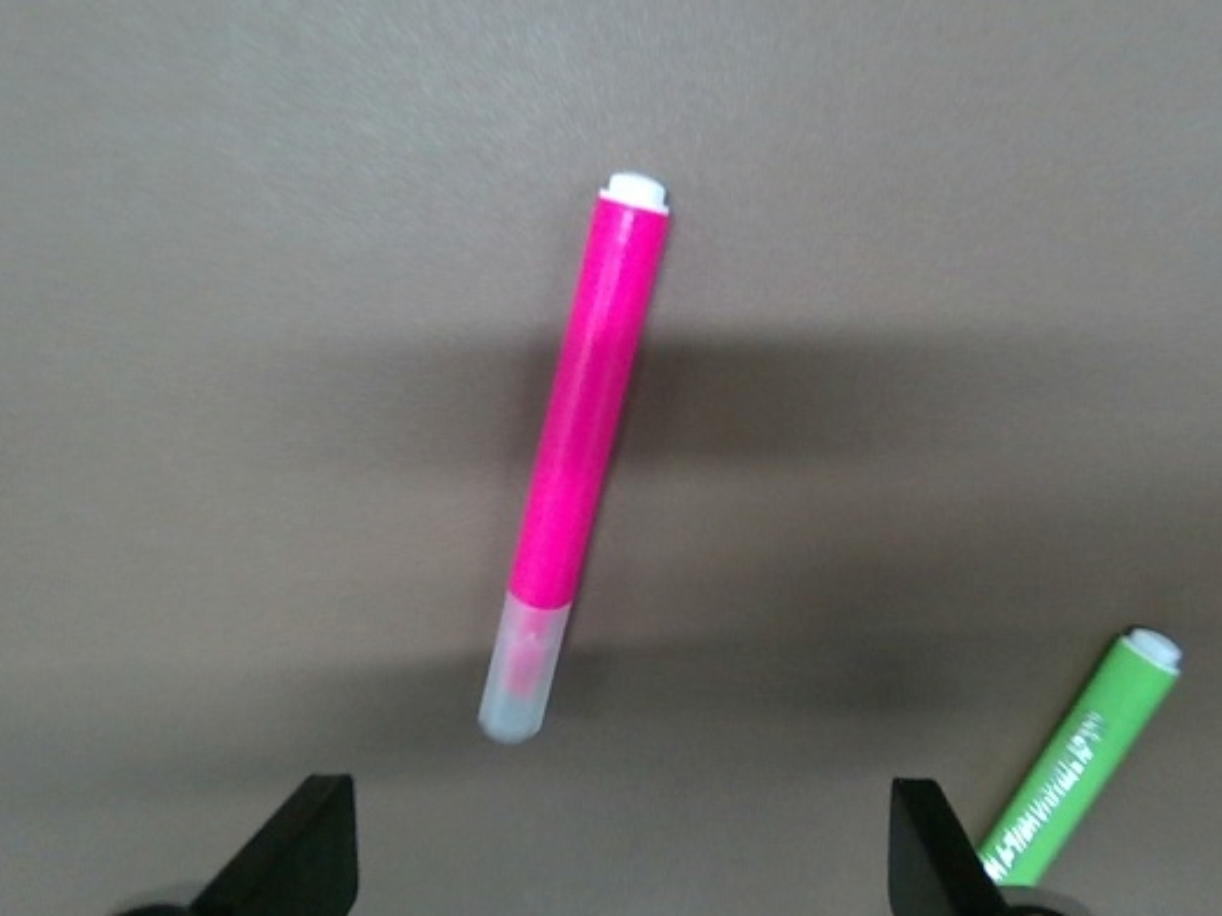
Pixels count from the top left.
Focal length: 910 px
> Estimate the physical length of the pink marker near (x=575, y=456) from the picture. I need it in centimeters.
Around 13 centimeters, longest side.
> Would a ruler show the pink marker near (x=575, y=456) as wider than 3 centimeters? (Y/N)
N.
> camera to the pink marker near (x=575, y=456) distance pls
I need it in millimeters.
I'd estimate 194 millimeters.
